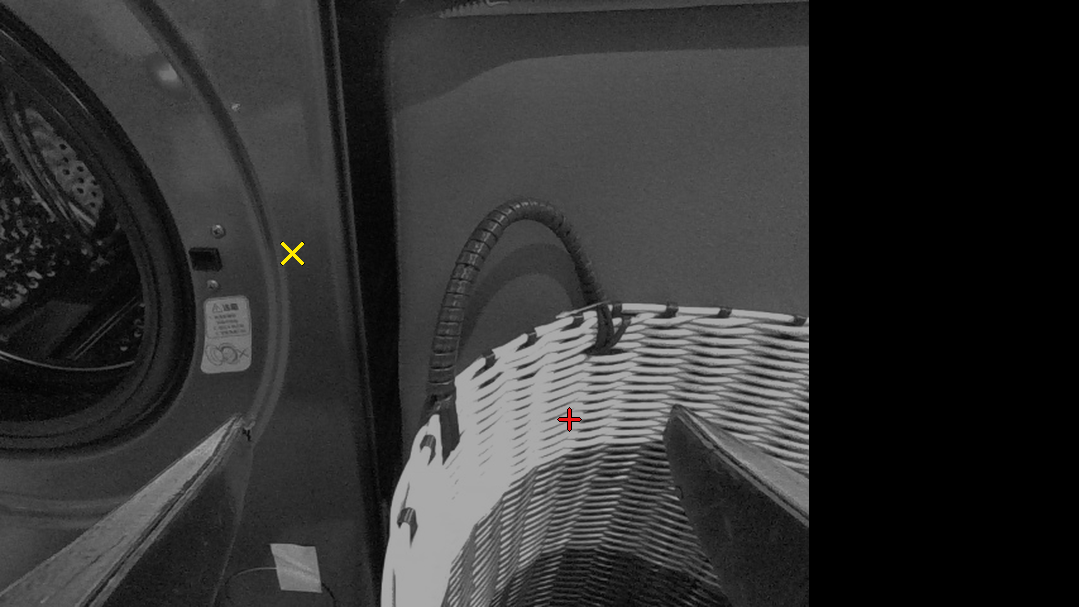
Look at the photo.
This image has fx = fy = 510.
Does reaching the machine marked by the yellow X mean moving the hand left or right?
Hmm, left.
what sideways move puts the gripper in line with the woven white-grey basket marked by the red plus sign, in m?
0.103 metres right, roughly.
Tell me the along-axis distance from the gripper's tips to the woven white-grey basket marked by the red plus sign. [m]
Close to 0.182 metres.
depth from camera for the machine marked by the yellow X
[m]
I'd say 0.301 metres.
